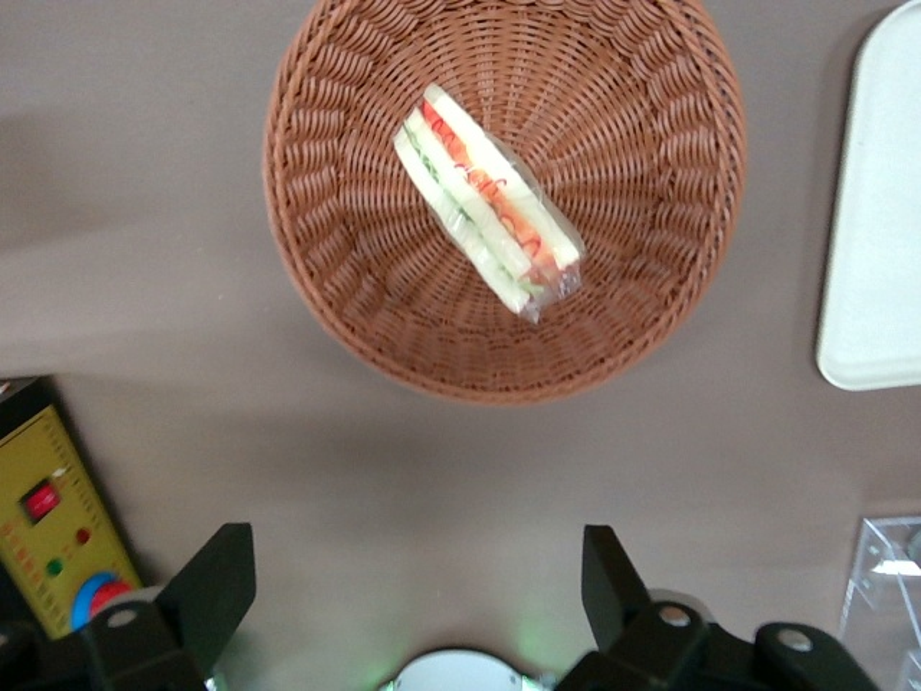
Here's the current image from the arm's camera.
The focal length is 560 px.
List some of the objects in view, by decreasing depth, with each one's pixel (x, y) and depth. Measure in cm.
clear plastic container: [881, 613], 55.2 cm
yellow control box: [61, 550], 46.5 cm
white plastic tray: [869, 334], 42.7 cm
brown wicker basket: [628, 114], 35.8 cm
wrapped sandwich: [517, 241], 29.3 cm

